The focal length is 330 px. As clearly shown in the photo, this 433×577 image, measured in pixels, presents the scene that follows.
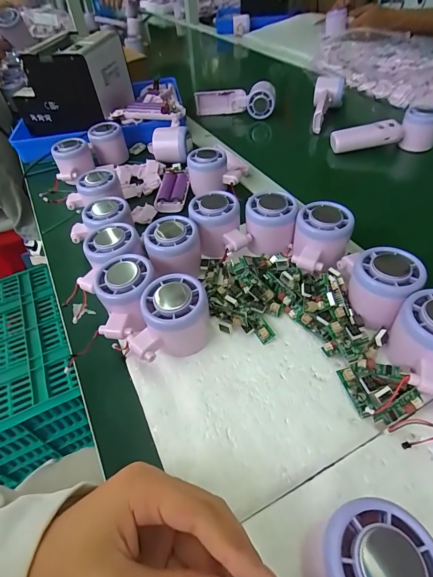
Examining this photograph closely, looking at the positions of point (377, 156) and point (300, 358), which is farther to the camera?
point (377, 156)

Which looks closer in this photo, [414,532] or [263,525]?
[414,532]

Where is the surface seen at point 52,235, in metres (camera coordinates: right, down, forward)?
(-0.231, -0.075, 0.467)

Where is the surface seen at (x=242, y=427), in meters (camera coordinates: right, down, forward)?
(0.020, 0.107, 0.254)

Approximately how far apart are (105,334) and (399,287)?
251 mm

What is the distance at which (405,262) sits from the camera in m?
0.28

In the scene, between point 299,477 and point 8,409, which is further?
point 8,409

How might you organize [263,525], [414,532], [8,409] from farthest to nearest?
[8,409], [263,525], [414,532]

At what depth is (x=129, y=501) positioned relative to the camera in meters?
0.18

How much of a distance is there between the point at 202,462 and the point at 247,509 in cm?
4.2

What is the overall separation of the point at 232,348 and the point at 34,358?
0.60 metres

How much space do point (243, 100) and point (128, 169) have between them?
295 mm

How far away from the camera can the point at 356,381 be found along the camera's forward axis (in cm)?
26.5

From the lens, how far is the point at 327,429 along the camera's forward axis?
0.815 feet

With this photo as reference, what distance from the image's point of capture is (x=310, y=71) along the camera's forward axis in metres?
0.85

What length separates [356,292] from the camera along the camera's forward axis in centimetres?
29.7

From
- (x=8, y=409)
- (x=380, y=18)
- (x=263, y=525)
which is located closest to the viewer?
(x=263, y=525)

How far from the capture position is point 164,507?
6.96 inches

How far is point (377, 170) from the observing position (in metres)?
0.58

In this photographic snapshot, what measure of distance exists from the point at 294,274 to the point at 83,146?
15.73 inches

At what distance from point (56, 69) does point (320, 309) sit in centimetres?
58.2

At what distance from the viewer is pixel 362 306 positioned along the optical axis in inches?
11.54

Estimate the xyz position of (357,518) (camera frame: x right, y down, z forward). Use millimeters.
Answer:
(71, 116, 167)
